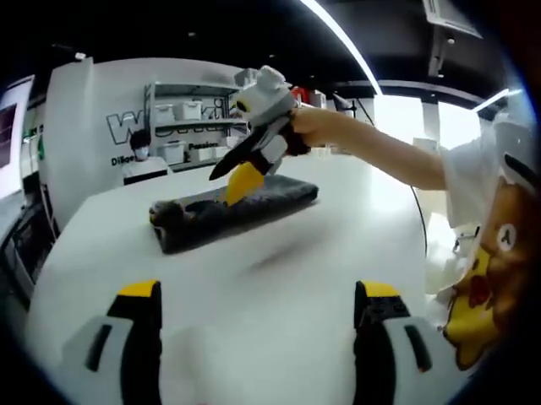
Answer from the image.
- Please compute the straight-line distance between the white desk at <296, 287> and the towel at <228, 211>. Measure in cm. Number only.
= 16.6
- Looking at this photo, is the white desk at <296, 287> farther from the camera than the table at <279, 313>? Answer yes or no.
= Yes.
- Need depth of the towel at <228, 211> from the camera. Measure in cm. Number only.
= 28.8
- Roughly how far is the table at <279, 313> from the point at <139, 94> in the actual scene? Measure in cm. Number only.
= 293.1
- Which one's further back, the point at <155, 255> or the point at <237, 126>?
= point at <237, 126>
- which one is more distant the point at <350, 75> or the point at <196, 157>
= point at <350, 75>
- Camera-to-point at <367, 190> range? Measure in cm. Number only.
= 51.8
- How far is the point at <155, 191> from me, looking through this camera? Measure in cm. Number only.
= 63.3
